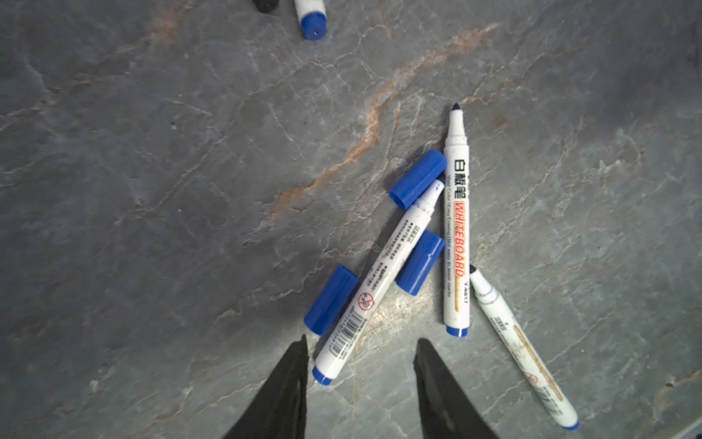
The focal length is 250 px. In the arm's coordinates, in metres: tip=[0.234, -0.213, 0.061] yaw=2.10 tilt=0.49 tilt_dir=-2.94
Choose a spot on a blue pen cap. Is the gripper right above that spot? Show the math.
Blue pen cap: at (430, 246)
Going straight down, the gripper lands at: (341, 317)
Error right in the image ≈ 0.049 m
Error up in the image ≈ 0.035 m
Image right, in the arm's axes = (cos(yaw), sin(yaw)) = (cos(2.10), sin(2.10)) = (-0.505, 0.863)
Image up, in the arm's axes = (-sin(yaw), cos(yaw)) = (-0.863, -0.505)
Move = error right × image right + error up × image up = 0.049 × (-0.505, 0.863) + 0.035 × (-0.863, -0.505) = (-0.055, 0.025) m
Target = tip + move = (0.234, -0.213) + (-0.055, 0.025) = (0.179, -0.188) m
Distance to move = √((-0.055)² + 0.025²) = 0.060 m
Lined up (within 0.02 m)? 0.060 ≥ 0.02, so no
